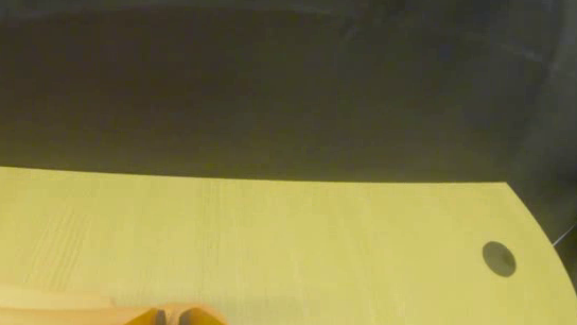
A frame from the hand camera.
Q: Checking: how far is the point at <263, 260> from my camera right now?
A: 250 mm
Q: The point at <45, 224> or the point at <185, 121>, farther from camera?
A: the point at <185, 121>
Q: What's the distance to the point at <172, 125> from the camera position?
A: 283 mm
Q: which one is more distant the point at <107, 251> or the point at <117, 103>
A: the point at <117, 103>
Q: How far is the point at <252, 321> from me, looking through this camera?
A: 203 mm
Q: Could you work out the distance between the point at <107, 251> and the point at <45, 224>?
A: 64 mm
